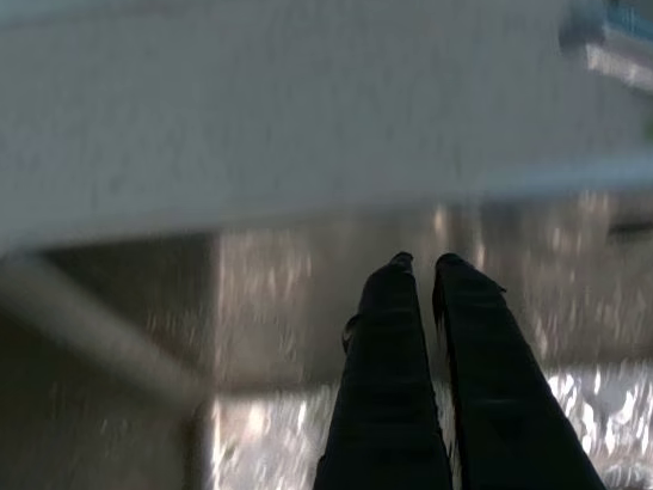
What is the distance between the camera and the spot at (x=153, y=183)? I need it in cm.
26.7 centimetres
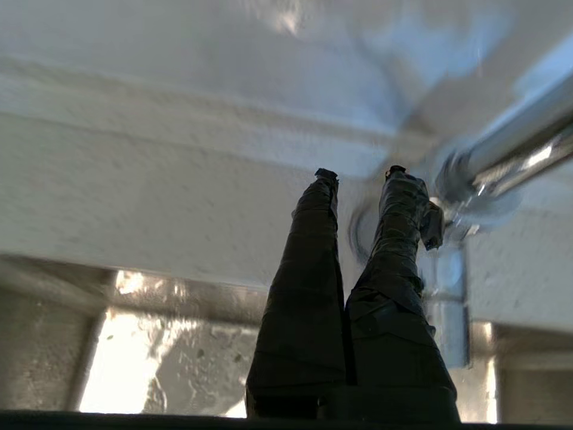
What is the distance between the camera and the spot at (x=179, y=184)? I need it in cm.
26.1 centimetres
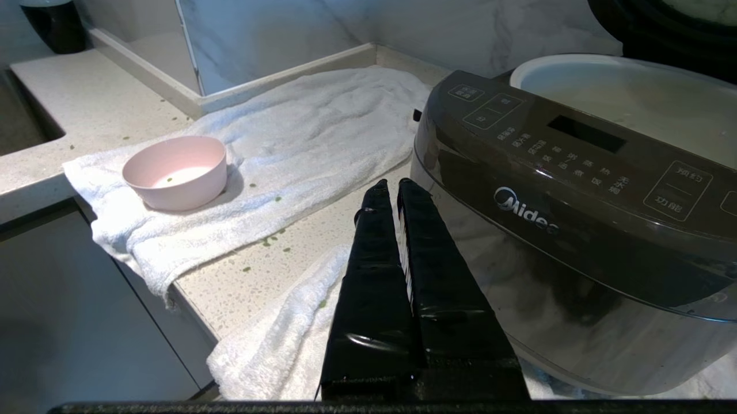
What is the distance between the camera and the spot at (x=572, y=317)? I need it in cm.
21.2 centimetres
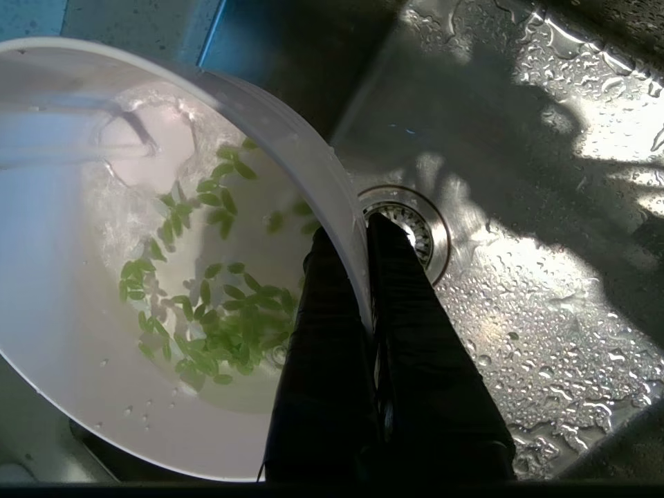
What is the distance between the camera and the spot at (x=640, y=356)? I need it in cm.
37.0 centimetres
